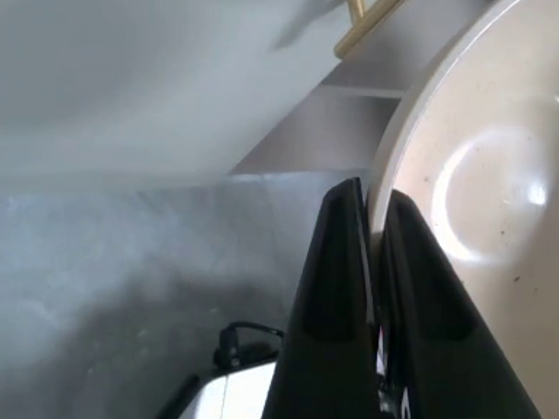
Estimate how far from the lens pixel (254,319) is. Answer in centimetres. Just the number.
Answer: 82.7
Estimate how far from the lens pixel (472,249) is. Answer in centimetres. Just the number.
Answer: 16.0
Estimate how far from the lens pixel (98,102) is. Answer in centimetres. Just the number.
Answer: 37.0
Estimate how far from the lens pixel (205,288) is. Answer in centimetres. Just the number.
Answer: 80.6
Estimate how far from the lens pixel (395,57) is. Answer in centimetres. Just the number.
Answer: 52.8
Estimate how far from the lens pixel (258,300) is. Answer in centimetres. Just the number.
Answer: 83.6
Is pixel (104,104) less than 20 centimeters away from where the picture was taken?
Answer: nope
